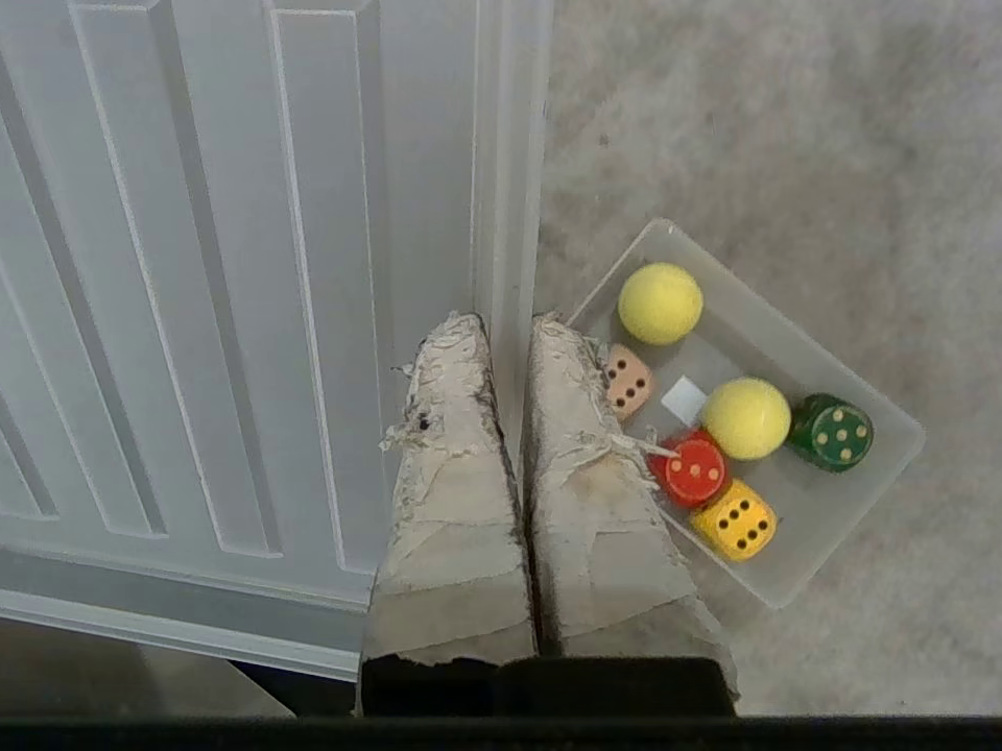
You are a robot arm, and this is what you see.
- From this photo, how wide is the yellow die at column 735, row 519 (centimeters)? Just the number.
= 5.4
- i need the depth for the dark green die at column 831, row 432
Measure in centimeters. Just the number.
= 51.2
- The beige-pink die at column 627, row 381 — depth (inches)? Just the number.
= 20.4
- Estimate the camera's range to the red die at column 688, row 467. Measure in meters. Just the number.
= 0.515
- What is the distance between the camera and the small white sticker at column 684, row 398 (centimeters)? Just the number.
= 56.4
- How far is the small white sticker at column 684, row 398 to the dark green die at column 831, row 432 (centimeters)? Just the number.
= 11.2
